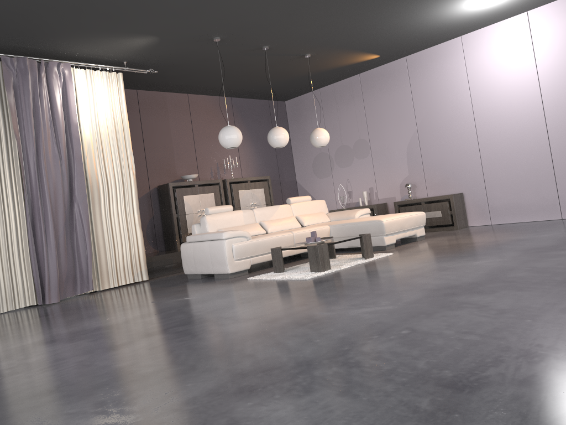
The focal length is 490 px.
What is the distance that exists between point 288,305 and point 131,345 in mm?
1105

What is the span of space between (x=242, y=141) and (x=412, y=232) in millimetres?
4202

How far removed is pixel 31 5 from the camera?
15.7 ft

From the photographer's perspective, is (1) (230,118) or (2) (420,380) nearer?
(2) (420,380)

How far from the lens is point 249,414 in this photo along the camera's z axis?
1672 mm

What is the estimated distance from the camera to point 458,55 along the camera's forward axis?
7768 millimetres

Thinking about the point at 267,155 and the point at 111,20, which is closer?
the point at 111,20

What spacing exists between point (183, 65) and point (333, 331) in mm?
5567

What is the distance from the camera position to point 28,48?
582cm

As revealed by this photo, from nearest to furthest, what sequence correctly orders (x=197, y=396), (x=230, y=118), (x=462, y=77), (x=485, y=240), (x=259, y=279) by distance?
1. (x=197, y=396)
2. (x=259, y=279)
3. (x=485, y=240)
4. (x=462, y=77)
5. (x=230, y=118)

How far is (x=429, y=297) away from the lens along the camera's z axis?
307 centimetres

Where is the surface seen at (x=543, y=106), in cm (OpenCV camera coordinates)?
(370, -116, 694)

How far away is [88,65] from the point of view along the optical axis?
6308mm

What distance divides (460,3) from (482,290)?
14.9ft

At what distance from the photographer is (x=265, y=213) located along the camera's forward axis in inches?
270

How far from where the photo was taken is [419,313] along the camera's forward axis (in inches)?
107

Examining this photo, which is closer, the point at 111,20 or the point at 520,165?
the point at 111,20

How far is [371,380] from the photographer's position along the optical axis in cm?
182

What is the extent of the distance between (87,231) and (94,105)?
1652 mm

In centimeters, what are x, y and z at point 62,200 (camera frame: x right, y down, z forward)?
(-261, 14, 579)

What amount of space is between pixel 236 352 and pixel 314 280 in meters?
2.07

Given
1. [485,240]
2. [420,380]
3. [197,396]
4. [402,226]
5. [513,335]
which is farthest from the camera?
[402,226]

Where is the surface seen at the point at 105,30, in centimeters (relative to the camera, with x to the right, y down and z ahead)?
(-203, -181, 560)
